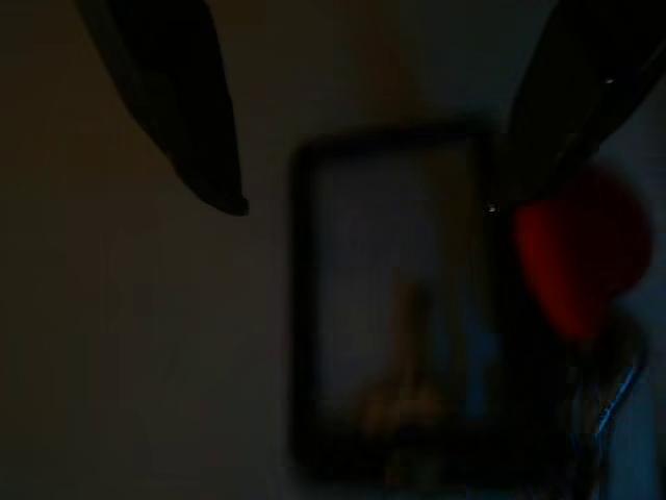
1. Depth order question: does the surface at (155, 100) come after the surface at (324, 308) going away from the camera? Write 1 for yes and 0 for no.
0
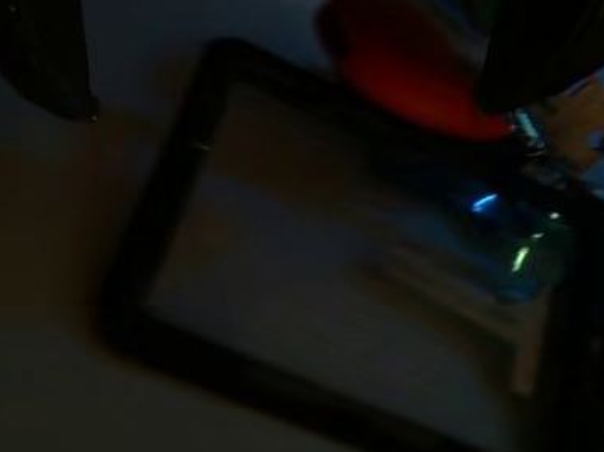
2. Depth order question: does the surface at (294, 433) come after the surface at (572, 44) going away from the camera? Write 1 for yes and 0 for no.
1
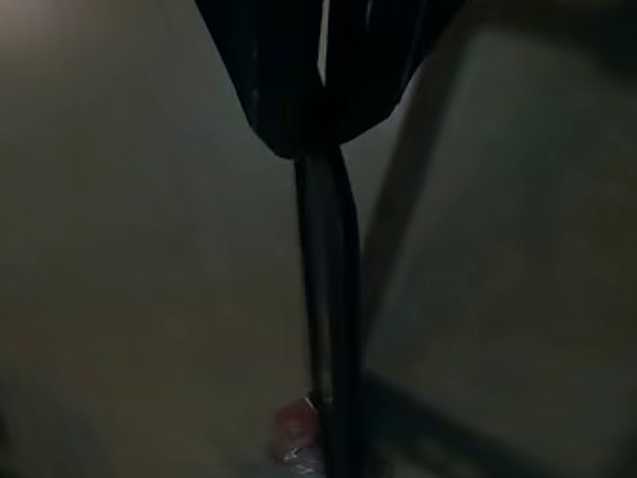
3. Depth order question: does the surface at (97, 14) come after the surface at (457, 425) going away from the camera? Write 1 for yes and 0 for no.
1
